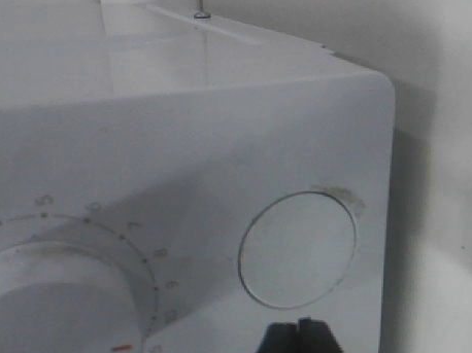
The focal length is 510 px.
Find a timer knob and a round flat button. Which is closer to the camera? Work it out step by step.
Timer knob: pixel (48, 340), depth ~ 10.1 cm
Round flat button: pixel (297, 249), depth ~ 13.9 cm
Depths: 10.1 < 13.9
Answer: timer knob
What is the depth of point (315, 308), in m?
0.150
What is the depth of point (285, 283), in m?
0.142
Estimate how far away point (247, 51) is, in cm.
16.2
